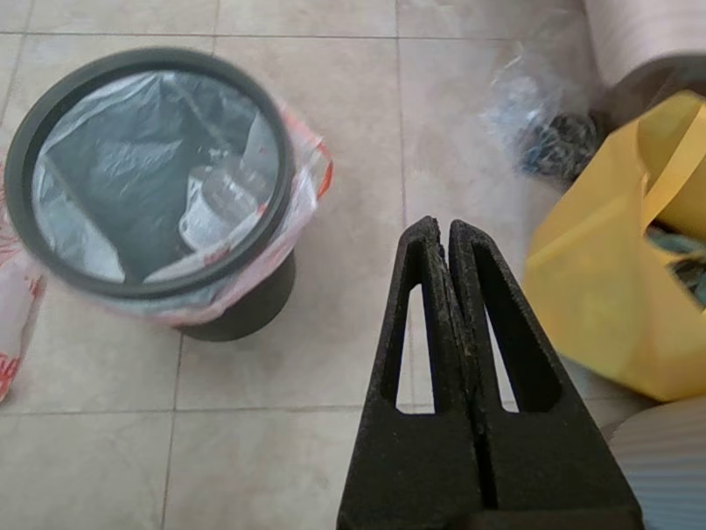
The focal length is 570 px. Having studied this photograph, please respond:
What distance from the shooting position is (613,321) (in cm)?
61.2

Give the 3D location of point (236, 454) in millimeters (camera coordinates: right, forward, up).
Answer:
(-145, 715, -238)

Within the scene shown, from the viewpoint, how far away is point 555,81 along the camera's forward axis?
80.0 cm

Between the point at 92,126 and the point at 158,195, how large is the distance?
0.096 m

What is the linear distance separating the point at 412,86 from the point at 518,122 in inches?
7.19

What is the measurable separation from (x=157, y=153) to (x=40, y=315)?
0.319 meters

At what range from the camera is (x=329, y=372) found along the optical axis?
751 mm

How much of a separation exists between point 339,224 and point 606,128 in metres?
0.418

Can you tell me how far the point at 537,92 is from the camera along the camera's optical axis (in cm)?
79.9

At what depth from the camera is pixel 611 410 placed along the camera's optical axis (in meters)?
0.725

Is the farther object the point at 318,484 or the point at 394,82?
the point at 394,82

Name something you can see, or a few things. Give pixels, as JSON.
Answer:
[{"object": "bin", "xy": [241, 311]}]

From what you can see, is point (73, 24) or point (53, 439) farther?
point (73, 24)

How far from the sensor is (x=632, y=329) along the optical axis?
0.592m

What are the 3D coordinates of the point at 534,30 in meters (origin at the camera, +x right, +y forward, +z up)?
(0.306, 0.910, 0.395)

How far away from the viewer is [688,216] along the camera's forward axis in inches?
21.95

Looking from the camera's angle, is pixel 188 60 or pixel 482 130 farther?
pixel 482 130

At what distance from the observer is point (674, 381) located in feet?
1.830
